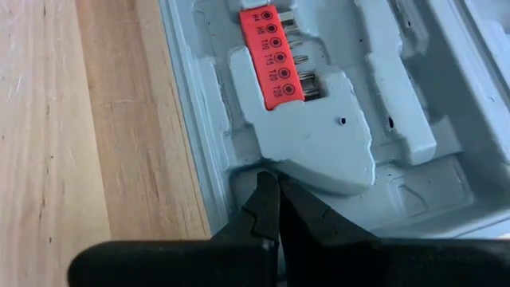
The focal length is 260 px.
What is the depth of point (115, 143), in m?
0.113
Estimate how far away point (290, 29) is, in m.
0.127
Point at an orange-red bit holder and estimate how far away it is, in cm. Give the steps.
Location: (274, 55)
Edges: (253, 61), (290, 50)
Size in the image = sqrt((290 - 253)^2 + (61 - 50)^2) = 39 px
Actual size ≈ 1.8 cm
Distance = focal length * actual size / size in the image = 260 * 1.8 / 39 = 12.0 cm
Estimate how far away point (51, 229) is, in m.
0.104
